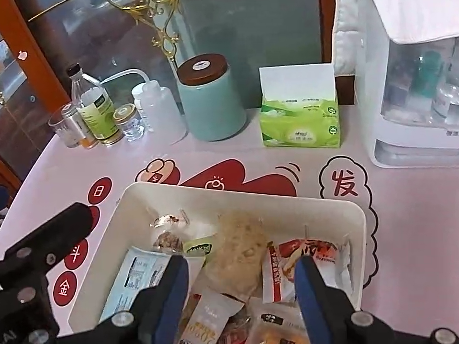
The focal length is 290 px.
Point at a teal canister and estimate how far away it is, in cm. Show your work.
Location: (211, 104)
Endpoints: (182, 106), (235, 89)
Apparent span = sqrt((235 - 182)^2 + (106 - 89)^2) = 56 px
Real span ≈ 9.6 cm
Distance = focal length * real span / apparent span = 290 * 9.6 / 56 = 49.7 cm
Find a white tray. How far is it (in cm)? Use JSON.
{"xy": [331, 221], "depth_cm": 33.8}
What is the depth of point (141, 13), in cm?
45.3
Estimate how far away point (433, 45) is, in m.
0.264
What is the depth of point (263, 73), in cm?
46.7
